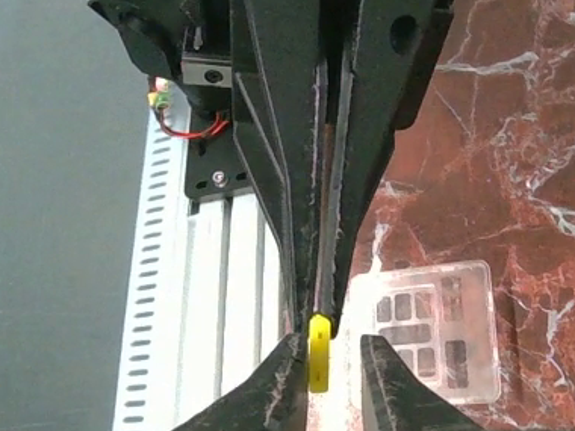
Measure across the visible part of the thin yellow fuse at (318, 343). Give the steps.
True size ≈ 2.0 cm
Edge pixels: (317, 392), (320, 315)
Apparent size = √((320 − 317)² + (392 − 315)²) = 77 px
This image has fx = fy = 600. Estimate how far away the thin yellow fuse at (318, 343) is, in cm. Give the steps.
Depth = focal length × true size / apparent size = 600 × 2.0 / 77 = 15.6 cm
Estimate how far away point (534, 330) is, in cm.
34.6
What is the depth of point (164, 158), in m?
0.501
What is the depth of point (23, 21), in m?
0.655
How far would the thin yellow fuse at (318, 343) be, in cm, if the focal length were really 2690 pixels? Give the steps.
Depth = focal length × true size / apparent size = 2690 × 2.0 / 77 = 69.9 cm
